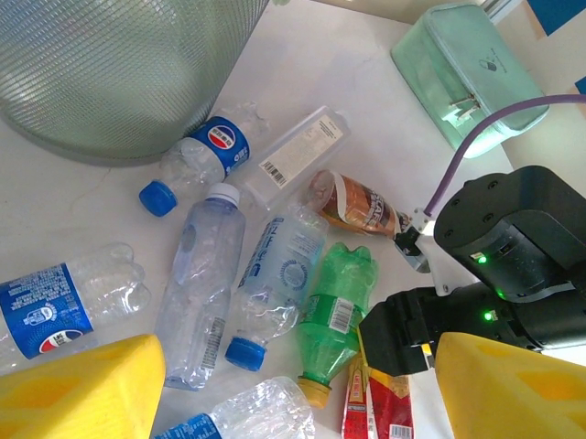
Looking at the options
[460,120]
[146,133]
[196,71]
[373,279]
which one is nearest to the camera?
[196,71]

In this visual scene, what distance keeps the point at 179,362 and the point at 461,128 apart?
55.2 cm

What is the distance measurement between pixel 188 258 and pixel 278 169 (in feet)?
0.41

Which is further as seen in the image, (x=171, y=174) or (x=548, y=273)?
(x=171, y=174)

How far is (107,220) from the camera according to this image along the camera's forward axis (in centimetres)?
32.6

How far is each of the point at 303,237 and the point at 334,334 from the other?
0.308 ft

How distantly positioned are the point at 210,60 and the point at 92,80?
80 mm

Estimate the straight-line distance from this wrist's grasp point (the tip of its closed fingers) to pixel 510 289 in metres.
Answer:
0.17

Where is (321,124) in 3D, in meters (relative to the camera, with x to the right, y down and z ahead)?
(0.033, -0.109, 0.417)

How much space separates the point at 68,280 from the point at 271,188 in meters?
0.19

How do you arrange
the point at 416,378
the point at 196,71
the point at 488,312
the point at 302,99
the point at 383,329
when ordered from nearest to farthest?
the point at 488,312, the point at 196,71, the point at 383,329, the point at 416,378, the point at 302,99

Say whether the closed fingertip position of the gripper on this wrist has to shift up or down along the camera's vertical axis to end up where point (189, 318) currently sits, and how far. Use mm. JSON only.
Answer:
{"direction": "down", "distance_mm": 43}

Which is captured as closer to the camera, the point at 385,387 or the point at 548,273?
the point at 548,273

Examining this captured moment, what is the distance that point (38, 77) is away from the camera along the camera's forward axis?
0.24 m

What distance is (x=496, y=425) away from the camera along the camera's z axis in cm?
6.8

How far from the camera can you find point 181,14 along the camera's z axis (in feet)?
0.66

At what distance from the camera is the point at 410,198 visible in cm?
52.6

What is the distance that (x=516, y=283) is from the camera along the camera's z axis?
207mm

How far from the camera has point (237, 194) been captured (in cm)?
35.2

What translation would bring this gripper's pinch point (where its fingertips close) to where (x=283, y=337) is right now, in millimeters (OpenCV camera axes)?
(-12, 84, 265)

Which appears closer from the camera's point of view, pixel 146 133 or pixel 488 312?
pixel 488 312

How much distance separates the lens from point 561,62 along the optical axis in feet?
2.23

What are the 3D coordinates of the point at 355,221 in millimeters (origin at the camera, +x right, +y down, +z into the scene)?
(70, 3, 405)

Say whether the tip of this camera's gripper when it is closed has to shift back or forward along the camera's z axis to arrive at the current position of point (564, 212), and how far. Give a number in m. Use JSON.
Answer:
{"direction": "forward", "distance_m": 0.089}

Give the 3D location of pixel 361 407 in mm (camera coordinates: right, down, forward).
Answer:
(63, 174, 331)

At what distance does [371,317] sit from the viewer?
30.4 centimetres

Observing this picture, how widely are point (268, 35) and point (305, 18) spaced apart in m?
0.10
